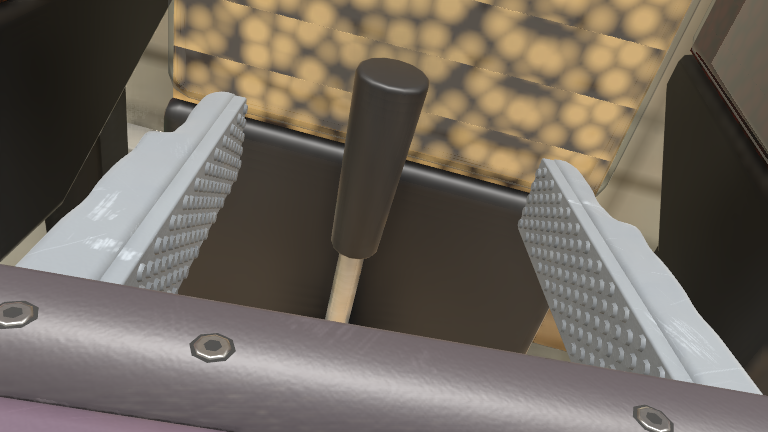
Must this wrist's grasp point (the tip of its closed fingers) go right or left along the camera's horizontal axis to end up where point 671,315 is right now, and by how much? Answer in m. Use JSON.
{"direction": "right", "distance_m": 0.051}

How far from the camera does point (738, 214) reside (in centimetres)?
32.0

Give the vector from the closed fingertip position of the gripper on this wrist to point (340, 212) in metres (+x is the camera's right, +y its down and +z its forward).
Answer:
(-0.017, 0.014, 0.039)

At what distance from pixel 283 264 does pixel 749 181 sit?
235 millimetres

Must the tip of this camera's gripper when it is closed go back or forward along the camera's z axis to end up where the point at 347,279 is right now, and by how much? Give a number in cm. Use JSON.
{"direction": "forward", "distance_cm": 5.8}

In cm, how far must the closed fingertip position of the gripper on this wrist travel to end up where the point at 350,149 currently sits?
2.7

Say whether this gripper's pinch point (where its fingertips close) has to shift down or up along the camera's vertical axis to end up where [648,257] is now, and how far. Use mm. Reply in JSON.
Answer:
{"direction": "down", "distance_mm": 24}

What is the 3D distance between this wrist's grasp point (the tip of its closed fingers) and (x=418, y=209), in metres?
0.07

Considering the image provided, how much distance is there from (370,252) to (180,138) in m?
0.11

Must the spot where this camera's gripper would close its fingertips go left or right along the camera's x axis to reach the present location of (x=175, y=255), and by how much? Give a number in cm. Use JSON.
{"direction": "left", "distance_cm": 4.2}

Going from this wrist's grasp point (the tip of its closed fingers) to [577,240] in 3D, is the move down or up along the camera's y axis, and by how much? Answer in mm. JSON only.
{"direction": "down", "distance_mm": 20}

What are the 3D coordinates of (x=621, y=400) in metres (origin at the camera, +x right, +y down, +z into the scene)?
(0.028, 0.022, 0.075)

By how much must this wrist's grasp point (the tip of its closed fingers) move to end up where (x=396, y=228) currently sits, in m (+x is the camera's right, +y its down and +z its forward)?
(0.004, 0.020, 0.078)

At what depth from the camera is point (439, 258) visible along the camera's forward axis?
268 millimetres

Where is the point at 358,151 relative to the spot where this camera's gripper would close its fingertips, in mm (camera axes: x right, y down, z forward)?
(-10, -6, 20)

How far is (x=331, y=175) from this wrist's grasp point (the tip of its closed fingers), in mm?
72

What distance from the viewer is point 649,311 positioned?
0.384 ft

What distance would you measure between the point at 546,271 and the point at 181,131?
96 mm

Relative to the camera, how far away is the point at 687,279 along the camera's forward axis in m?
0.35

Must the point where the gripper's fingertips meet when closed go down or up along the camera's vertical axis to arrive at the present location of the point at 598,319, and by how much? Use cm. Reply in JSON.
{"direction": "down", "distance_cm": 3.6}
